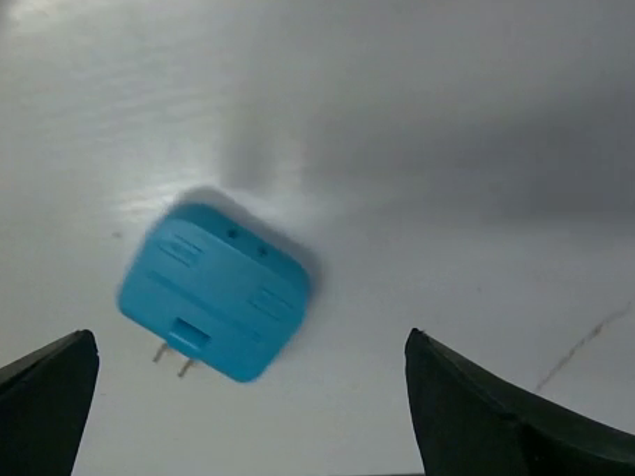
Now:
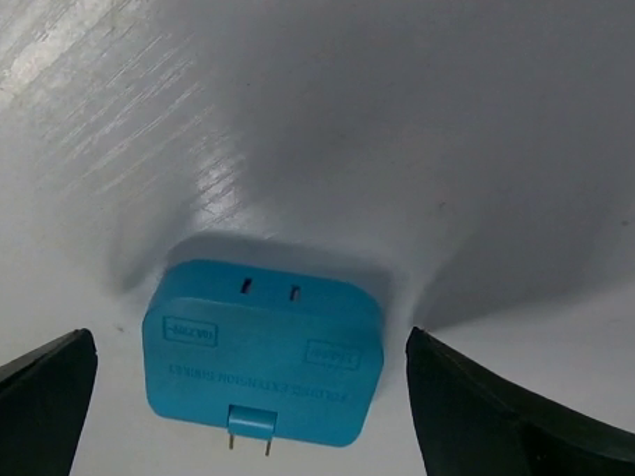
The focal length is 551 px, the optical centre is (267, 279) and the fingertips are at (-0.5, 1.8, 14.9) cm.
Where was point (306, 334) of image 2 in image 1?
[260, 282]
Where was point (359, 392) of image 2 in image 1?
[274, 340]
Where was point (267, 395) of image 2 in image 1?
[208, 320]
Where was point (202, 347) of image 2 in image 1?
[181, 264]
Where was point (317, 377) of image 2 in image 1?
[252, 317]
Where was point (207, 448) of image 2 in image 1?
[138, 354]
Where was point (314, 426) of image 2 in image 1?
[229, 358]
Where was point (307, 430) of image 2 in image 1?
[223, 360]
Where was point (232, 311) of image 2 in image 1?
[218, 246]
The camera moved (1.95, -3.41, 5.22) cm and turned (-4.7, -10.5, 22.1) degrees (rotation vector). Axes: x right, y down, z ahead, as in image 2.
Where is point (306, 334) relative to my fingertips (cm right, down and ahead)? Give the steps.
Match in image 1: (260, 282)
Lens distortion: small
With the camera's turn undone = (260, 282) rotated by (4.7, 10.5, -22.1) degrees = (352, 220)
Parallax in y = 220 − 334 = -114 px
Pixels from centre = 220 − 279 = -59 px
Depth = (focal length × move down − pixels from centre × move ahead) / parallax = (551 × (-3.41) − (-59) × 5.22) / (-114) = (-1878.91 − (-307.98)) / (-114) = -1570.93 / (-114) = 13.8 cm
Right of the camera = (x − centre x) × depth / focal length = (306 − 267) × 13.8 / 551 = 1.0 cm
Down from the camera = (y − centre y) × depth / focal length = (334 − 279) × 13.8 / 551 = 1.4 cm
Offset = (right, down, depth) − fingertips = (1.0, 1.4, 13.8) − (-0.5, 1.8, 14.9) = (1.5, -0.4, -1.1) cm
Would closing now pinch that exact spot? maybe
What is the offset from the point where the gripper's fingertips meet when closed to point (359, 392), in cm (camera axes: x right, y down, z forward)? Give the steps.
Match in image 1: (274, 340)
Lens distortion: small
With the camera's turn undone = (274, 340) rotated by (4.7, 10.5, -22.1) degrees = (388, 270)
Parallax in y = 270 − 392 = -122 px
Pixels from centre = 270 − 279 = -9 px
Depth = (focal length × move down − pixels from centre × move ahead) / parallax = (551 × (-3.41) − (-9) × 5.22) / (-122) = (-1878.91 − (-46.98)) / (-122) = -1831.93 / (-122) = 15.0 cm
Right of the camera = (x − centre x) × depth / focal length = (359 − 267) × 15.0 / 551 = 2.5 cm
Down from the camera = (y − centre y) × depth / focal length = (392 − 279) × 15.0 / 551 = 3.1 cm
Offset = (right, down, depth) − fingertips = (2.5, 3.1, 15.0) − (-0.5, 1.8, 14.9) = (3.0, 1.3, 0.1) cm
Would closing now pinch that exact spot? maybe
